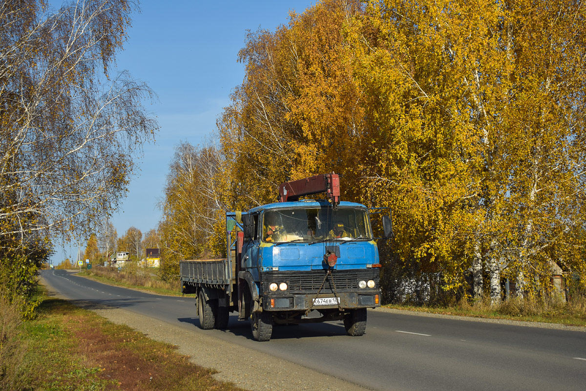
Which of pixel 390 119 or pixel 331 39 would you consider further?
pixel 331 39

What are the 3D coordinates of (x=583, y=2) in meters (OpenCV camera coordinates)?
(9.47, -6.28, 17.97)

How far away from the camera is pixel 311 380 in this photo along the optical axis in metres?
7.66

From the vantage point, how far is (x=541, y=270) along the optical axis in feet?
55.3

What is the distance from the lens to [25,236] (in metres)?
16.5

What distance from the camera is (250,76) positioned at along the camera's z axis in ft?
106

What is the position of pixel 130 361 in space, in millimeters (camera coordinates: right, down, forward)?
(-2836, 2896, 9594)

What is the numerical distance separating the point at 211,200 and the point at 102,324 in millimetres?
27568

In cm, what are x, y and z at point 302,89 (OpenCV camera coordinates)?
(46, -538, 2805)

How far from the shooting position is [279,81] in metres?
30.8

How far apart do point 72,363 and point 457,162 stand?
12.7 m

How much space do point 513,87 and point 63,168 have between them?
49.7 feet

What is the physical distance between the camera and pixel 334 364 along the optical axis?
889 centimetres

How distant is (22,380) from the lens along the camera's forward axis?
7.28 meters

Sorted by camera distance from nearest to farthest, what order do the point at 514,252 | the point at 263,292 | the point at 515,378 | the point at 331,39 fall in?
1. the point at 515,378
2. the point at 263,292
3. the point at 514,252
4. the point at 331,39

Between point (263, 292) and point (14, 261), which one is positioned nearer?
point (263, 292)

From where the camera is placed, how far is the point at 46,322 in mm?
17812

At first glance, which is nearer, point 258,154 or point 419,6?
point 419,6

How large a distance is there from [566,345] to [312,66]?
20672mm

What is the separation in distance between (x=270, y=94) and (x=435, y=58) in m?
14.1

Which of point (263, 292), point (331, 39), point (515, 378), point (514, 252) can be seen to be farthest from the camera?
point (331, 39)

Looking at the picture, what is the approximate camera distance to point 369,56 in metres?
20.0

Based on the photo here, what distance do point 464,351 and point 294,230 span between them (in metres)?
4.07
